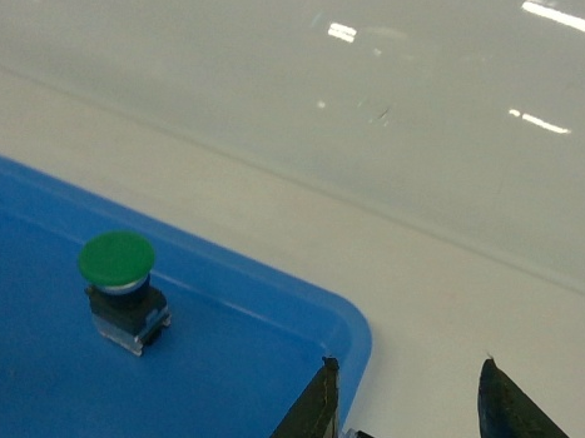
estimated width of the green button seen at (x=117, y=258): 38 millimetres.
